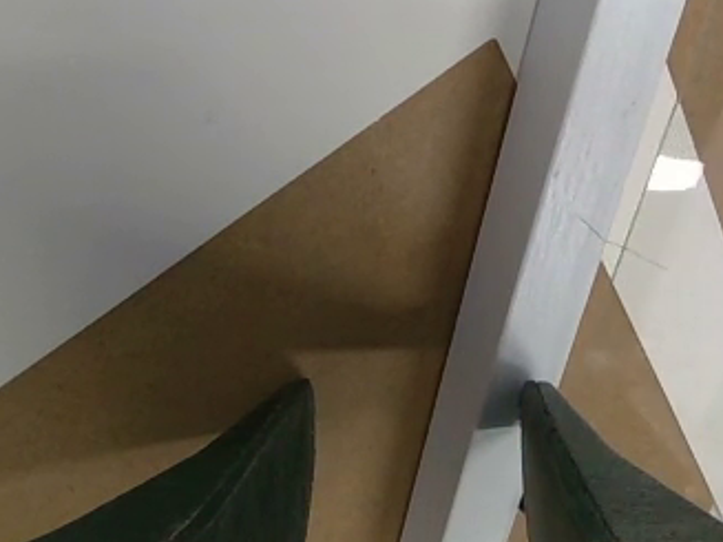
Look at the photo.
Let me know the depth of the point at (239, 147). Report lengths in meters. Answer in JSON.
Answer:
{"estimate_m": 0.126}
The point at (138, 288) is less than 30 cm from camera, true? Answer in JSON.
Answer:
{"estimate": true}
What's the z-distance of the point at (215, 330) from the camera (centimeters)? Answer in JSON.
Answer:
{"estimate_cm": 13.9}
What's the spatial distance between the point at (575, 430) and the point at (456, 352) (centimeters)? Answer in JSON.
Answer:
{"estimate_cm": 4.2}
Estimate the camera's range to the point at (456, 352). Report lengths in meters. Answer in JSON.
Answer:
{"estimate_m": 0.154}
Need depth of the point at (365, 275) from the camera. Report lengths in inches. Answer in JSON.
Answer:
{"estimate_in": 5.6}
